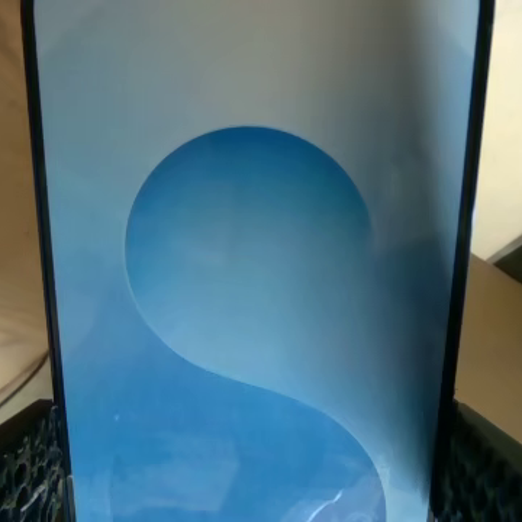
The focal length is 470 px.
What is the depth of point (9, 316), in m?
0.408
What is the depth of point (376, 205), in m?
0.083
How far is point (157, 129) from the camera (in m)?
0.080
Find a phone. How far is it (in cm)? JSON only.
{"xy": [257, 128], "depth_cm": 8.1}
